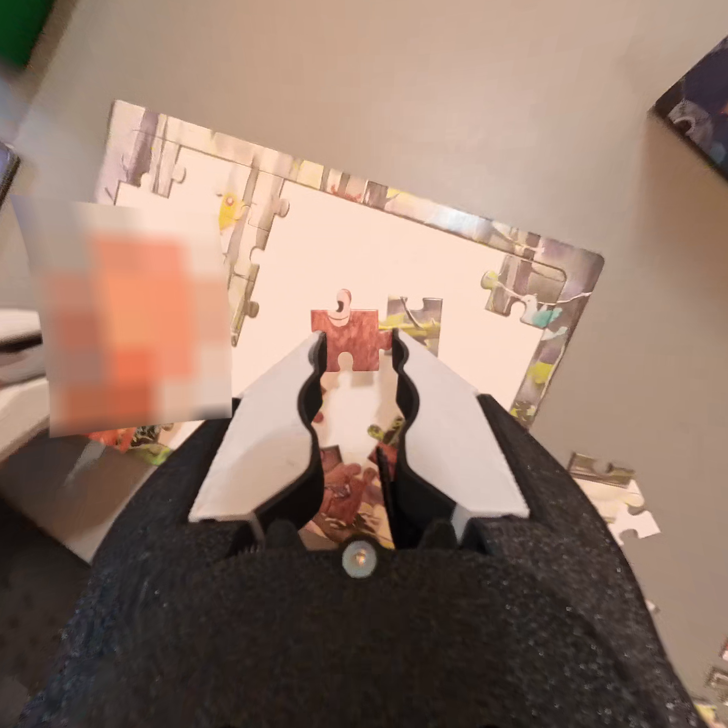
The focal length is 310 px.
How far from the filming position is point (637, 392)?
167mm

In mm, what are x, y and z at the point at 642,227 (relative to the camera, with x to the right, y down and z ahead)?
(145, -71, 159)

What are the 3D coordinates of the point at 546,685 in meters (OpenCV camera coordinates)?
(0.023, 0.041, 0.039)

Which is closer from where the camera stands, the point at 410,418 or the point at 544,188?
the point at 410,418

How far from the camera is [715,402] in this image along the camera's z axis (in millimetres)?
162

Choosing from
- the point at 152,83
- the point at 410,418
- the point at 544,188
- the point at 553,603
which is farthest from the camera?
the point at 152,83

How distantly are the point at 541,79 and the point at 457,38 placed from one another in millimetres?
49

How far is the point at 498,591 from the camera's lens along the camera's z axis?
0.156 ft

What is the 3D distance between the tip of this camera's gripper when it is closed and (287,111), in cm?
13.9

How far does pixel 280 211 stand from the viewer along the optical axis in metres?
0.182

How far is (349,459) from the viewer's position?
19.3 centimetres

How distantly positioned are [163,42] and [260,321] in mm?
172

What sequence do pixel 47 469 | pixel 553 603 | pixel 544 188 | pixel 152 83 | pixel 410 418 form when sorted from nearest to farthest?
pixel 553 603, pixel 410 418, pixel 544 188, pixel 152 83, pixel 47 469

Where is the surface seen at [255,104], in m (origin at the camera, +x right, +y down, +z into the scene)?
(-0.063, -0.151, 0.177)

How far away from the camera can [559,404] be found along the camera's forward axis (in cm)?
17.3

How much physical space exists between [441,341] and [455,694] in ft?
0.503

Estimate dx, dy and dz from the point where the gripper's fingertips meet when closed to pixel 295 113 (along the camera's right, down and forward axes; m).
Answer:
(-0.039, -0.128, 0.023)

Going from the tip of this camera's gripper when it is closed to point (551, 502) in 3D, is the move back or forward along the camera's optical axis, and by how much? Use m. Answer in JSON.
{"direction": "back", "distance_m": 0.088}

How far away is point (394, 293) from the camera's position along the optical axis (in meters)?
0.178

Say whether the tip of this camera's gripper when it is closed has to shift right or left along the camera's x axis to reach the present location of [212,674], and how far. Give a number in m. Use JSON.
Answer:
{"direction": "left", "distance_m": 0.019}

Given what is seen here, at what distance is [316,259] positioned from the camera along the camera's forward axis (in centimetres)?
18.2

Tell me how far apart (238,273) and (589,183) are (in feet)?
0.663

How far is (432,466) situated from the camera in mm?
72

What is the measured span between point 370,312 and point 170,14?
0.700 ft

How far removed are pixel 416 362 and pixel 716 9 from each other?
227 millimetres

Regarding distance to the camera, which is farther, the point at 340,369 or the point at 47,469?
the point at 47,469

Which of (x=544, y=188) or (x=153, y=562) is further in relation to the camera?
(x=544, y=188)
